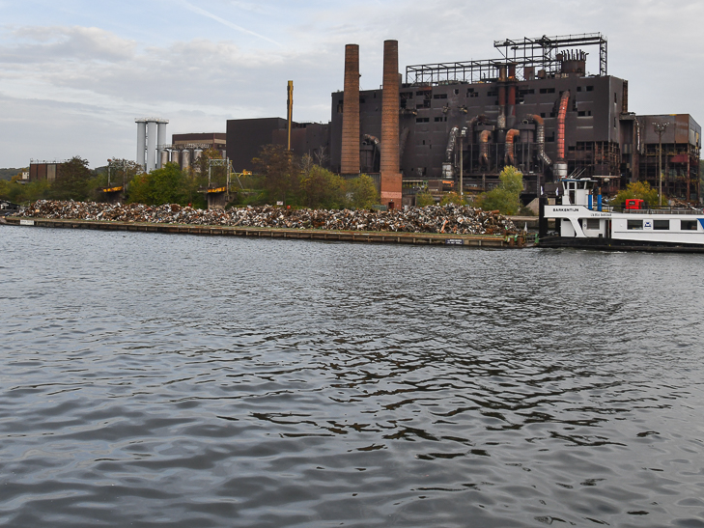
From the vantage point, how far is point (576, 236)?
63.8 m

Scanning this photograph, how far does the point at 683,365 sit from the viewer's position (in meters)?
17.6

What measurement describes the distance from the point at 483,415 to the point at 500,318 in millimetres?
11728

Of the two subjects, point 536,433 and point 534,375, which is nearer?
point 536,433

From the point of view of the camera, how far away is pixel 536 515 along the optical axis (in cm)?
867

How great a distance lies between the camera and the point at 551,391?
1443 cm

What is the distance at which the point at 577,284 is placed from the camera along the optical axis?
3583 cm

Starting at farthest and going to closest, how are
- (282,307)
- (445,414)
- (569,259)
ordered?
(569,259) > (282,307) > (445,414)

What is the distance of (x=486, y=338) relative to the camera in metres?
20.0

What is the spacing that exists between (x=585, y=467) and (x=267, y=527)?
4861 millimetres

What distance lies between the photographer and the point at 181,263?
42172 mm

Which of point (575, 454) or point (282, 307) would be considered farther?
point (282, 307)

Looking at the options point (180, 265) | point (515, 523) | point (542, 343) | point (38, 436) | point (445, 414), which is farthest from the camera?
point (180, 265)

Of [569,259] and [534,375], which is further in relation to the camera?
[569,259]

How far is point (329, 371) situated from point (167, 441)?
550 centimetres

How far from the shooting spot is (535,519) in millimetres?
8557

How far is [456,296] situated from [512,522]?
69.1 ft

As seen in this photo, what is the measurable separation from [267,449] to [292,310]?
45.3 feet

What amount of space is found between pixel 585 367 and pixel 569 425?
4.90 meters

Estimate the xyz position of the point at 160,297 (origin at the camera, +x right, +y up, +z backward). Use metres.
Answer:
(-7.27, -1.29, -25.96)

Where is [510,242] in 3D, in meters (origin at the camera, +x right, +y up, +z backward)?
(14.80, 2.08, -67.95)

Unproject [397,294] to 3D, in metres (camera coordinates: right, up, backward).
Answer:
(1.81, -1.26, -29.38)

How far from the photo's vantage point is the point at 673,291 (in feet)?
110
